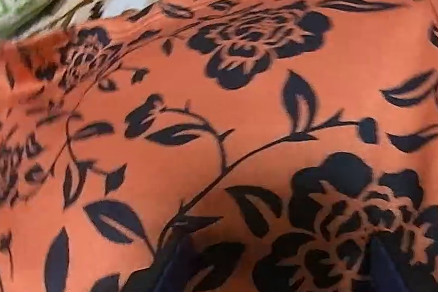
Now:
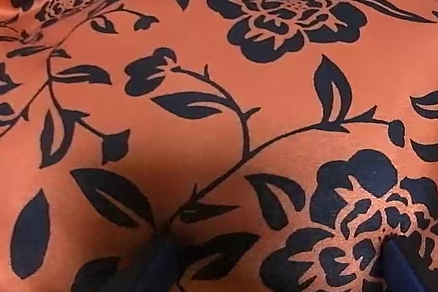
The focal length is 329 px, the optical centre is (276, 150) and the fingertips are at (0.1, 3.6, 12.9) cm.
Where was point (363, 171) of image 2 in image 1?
[335, 174]
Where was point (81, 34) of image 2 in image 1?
[90, 96]
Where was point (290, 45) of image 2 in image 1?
[258, 66]
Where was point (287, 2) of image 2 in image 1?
[257, 24]
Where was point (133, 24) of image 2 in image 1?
[130, 79]
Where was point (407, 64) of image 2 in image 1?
[376, 58]
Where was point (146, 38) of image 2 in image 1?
[140, 89]
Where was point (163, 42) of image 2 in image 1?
[153, 89]
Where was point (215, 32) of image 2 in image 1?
[194, 70]
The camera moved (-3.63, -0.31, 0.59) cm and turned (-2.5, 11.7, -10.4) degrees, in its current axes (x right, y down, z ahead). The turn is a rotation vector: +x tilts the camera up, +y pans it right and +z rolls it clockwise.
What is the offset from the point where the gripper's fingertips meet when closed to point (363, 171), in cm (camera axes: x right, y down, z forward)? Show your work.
Match in image 1: (335, 174)
Lens distortion: small
With the camera's turn undone = (335, 174) rotated by (2.5, -11.7, 10.4) degrees = (264, 163)
Shift in x = 264 - 363 = -99 px
Pixels from centre = 264 - 276 = -12 px
Depth = (focal length × move right - pixels from centre × move ahead) / shift = (329 × (-3.63) - (-12) × 0.59) / (-99) = (-1194.27 - (-7.08)) / (-99) = -1187.19 / (-99) = 12.0 cm
Right of the camera = (x - centre x) × depth / focal length = (363 - 276) × 12.0 / 329 = 3.2 cm
Down from the camera = (y - centre y) × depth / focal length = (171 - 150) × 12.0 / 329 = 0.8 cm
From the fingertips = (right, down, depth) - fingertips = (3.2, 0.8, 12.0) - (0.1, 3.6, 12.9) = (3.1, -2.8, -0.9) cm
If I closed now, would that point be between the fingertips? no
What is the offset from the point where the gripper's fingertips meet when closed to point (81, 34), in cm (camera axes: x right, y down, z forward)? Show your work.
Match in image 1: (90, 96)
Lens distortion: noticeable, but triangulation still works here
With the camera's turn undone = (90, 96) rotated by (2.5, -11.7, 10.4) degrees = (3, 27)
Shift in x = 3 - 81 = -78 px
Pixels from centre = 3 - 276 = -273 px
Depth = (focal length × move right - pixels from centre × move ahead) / shift = (329 × (-3.63) - (-273) × 0.59) / (-78) = (-1194.27 - (-161.07)) / (-78) = -1033.2 / (-78) = 13.2 cm
Right of the camera ≈ -9.5 cm
Down from the camera ≈ -5.6 cm
From the fingertips = (right, down, depth) - fingertips = (-9.5, -5.6, 13.2) - (0.1, 3.6, 12.9) = (-9.6, -9.2, 0.3) cm
If I closed now, would that point be between the fingertips? no
